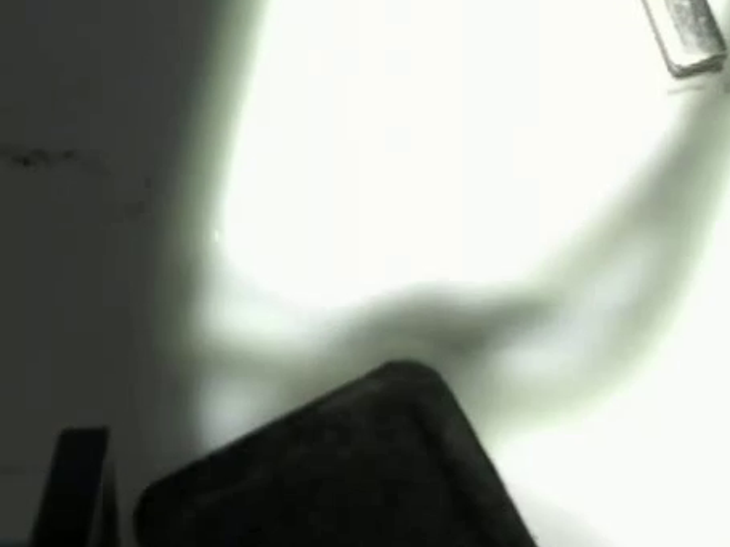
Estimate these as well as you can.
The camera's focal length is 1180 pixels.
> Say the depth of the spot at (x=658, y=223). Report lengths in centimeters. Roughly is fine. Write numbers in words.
Twenty-one centimetres
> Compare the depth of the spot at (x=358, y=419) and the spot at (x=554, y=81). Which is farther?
The spot at (x=554, y=81)
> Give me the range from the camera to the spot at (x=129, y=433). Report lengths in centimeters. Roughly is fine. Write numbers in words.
Twenty centimetres
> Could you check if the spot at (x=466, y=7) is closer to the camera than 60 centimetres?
Yep
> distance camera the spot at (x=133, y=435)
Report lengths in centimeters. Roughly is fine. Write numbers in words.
Twenty centimetres
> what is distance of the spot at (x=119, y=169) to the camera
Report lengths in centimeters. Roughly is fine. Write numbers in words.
Twenty-one centimetres
